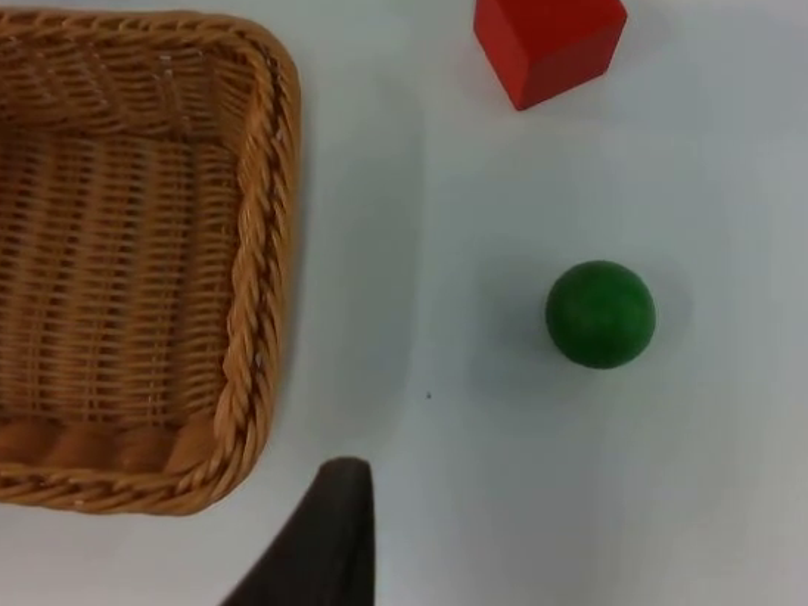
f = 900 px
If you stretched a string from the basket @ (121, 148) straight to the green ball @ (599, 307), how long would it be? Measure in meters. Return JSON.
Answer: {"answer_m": 0.222}
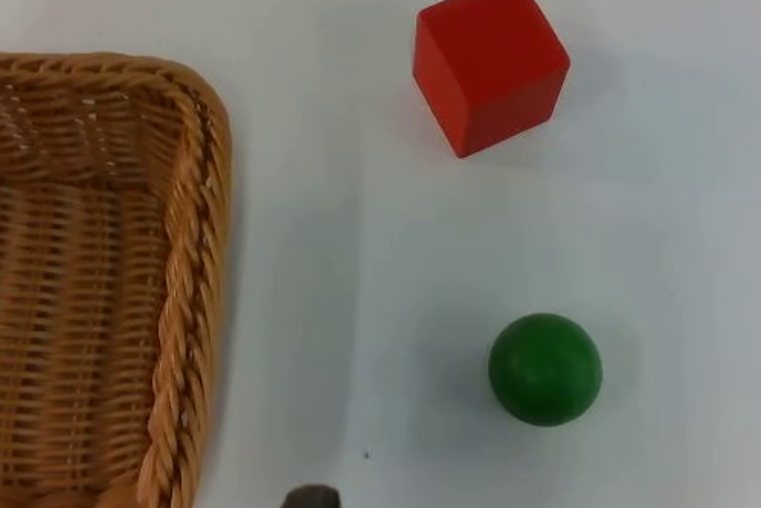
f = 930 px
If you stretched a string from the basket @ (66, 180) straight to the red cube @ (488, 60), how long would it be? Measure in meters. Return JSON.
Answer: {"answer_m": 0.185}
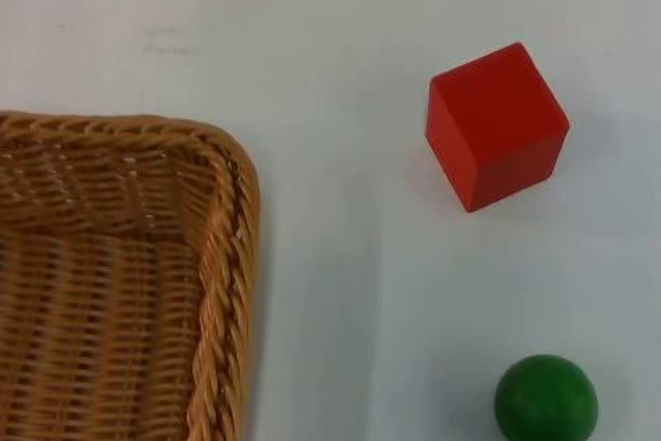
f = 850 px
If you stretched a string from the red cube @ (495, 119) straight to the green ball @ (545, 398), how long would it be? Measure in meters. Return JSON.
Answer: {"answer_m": 0.129}
